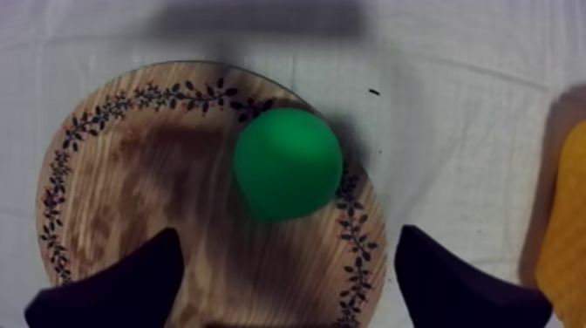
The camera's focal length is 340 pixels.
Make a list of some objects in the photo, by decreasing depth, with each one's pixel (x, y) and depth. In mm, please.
round wooden plate: [149, 151]; 234 mm
yellow textured object: [561, 268]; 226 mm
green ball: [288, 162]; 175 mm

